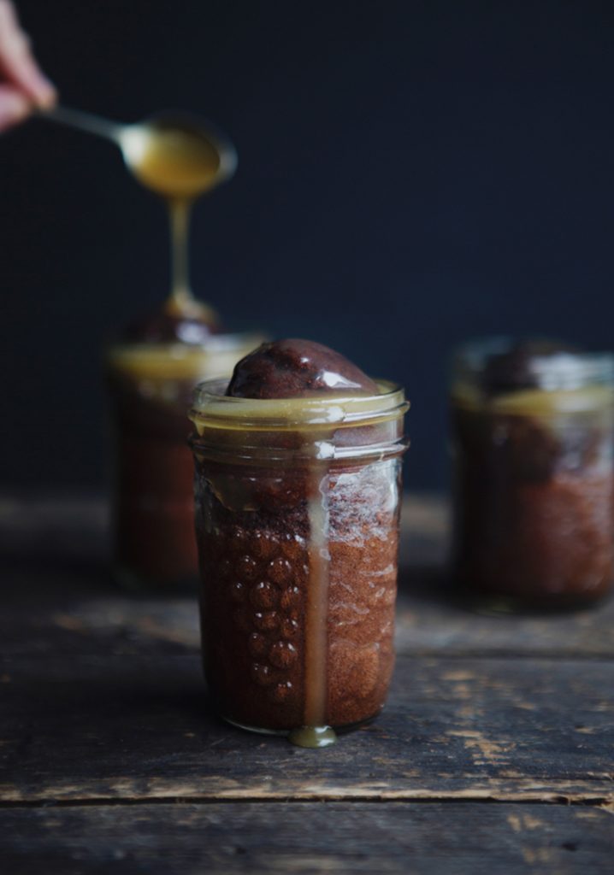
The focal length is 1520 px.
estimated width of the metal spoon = 1.4 inches
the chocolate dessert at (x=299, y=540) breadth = 2.4 inches
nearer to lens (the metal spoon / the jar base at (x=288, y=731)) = The jar base
